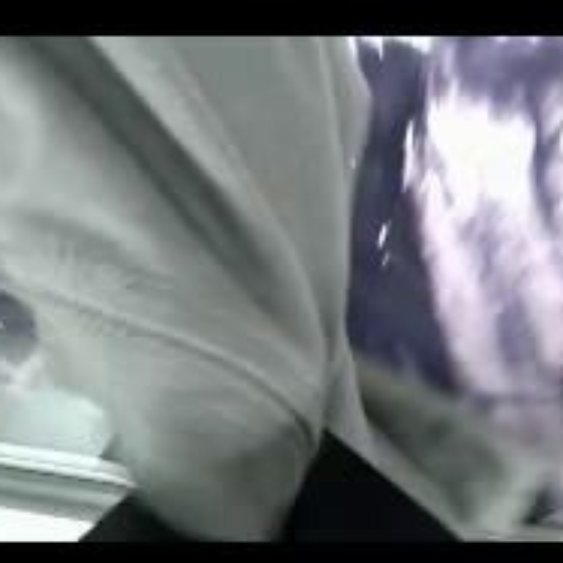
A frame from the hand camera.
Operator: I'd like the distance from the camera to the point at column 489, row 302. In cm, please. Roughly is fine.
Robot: 25 centimeters
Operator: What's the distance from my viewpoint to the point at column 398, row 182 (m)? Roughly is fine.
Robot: 0.23 meters
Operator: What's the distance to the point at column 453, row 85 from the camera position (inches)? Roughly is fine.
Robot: 8 inches
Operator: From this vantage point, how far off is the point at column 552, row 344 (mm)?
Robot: 257 millimeters
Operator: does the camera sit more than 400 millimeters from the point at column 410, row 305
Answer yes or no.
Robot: no
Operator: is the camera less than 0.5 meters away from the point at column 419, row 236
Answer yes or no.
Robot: yes
